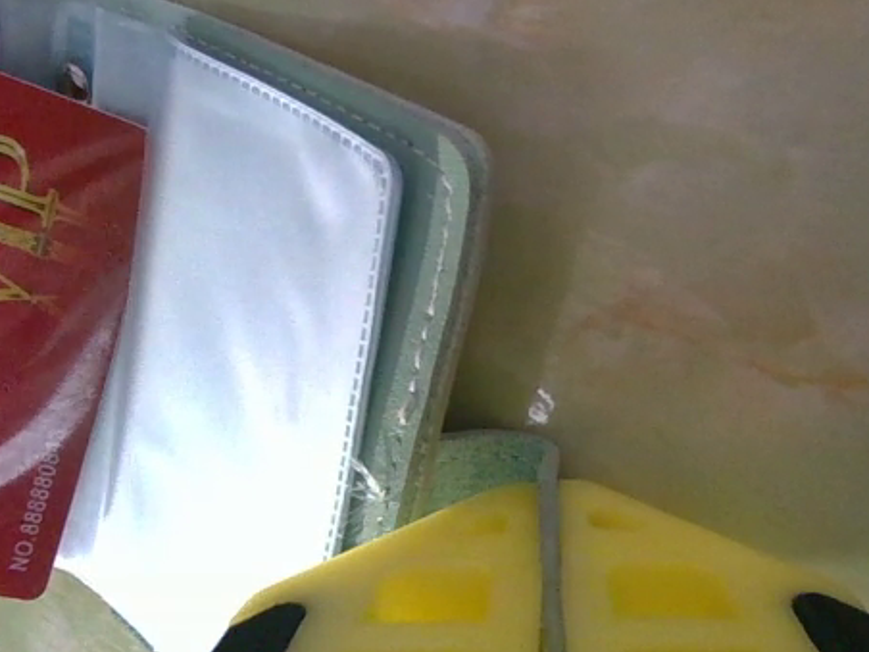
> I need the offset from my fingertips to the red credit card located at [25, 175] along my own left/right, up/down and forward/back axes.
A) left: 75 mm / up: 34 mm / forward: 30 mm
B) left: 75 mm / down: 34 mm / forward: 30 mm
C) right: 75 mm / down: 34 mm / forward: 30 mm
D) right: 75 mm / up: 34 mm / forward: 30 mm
A)
